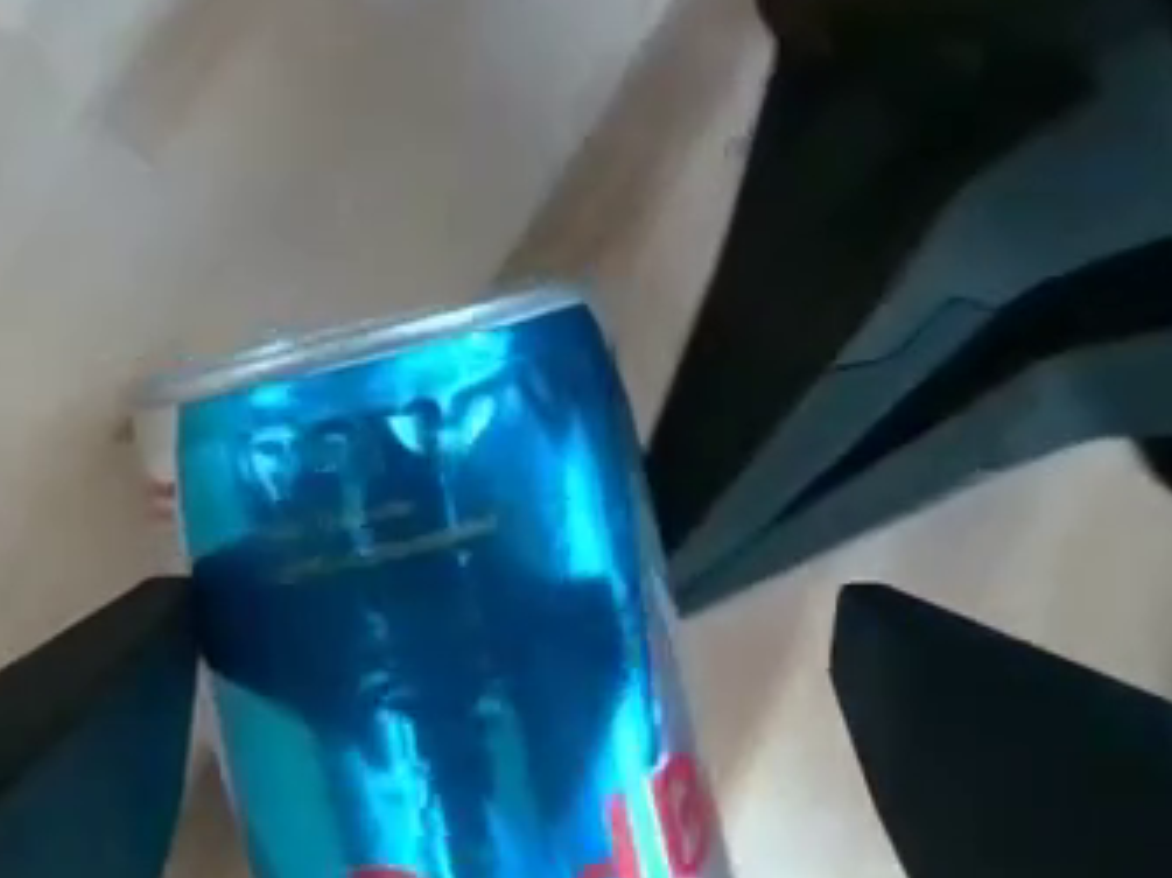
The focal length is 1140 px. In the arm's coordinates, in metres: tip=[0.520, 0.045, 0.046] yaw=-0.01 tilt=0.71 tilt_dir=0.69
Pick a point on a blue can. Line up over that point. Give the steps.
Blue can: at (421, 533)
Going straight down, the gripper lands at: (546, 626)
Gap right in the picture ≈ -0.017 m
Gap up in the picture ≈ 0.009 m
Picture right, in the arm's axes = (cos(yaw), sin(yaw)) = (cos(-0.01), sin(-0.01)) = (1.000, -0.010)
Picture up, in the arm's axes = (-sin(yaw), cos(yaw)) = (0.010, 1.000)
Move = gap right · picture right + gap up · picture up = -0.017 · (1.000, -0.010) + 0.009 · (0.010, 1.000) = (-0.017, 0.009) m
Target = tip + move = (0.520, 0.045) + (-0.017, 0.009) = (0.503, 0.054) m
Length of the move = √((-0.017)² + 0.009²) = 0.019 m
Already lined up (within 0.02 m)? 0.019 < 0.02, so yes
